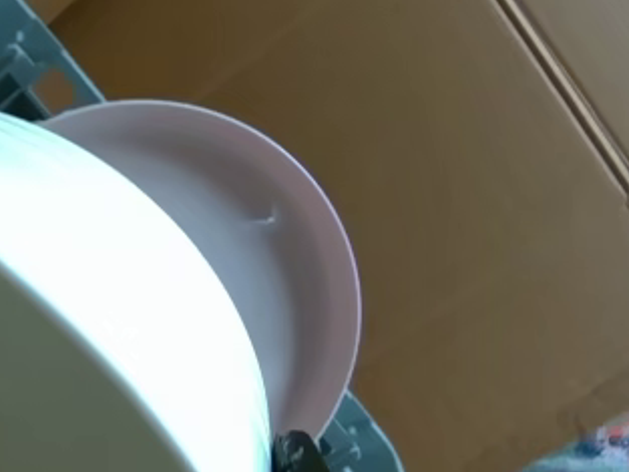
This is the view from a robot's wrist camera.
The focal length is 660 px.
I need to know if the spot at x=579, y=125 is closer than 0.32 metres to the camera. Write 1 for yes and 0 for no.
0
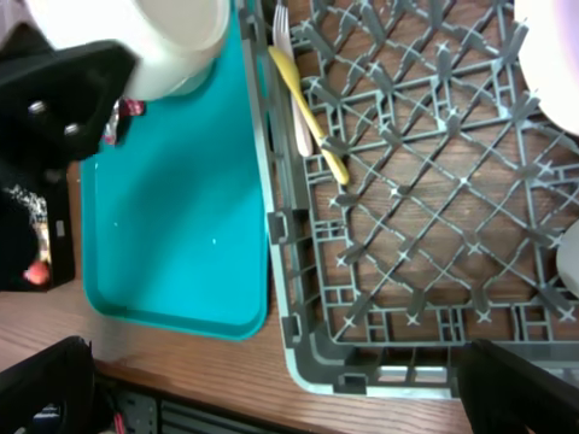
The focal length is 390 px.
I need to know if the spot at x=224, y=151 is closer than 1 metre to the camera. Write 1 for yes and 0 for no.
1
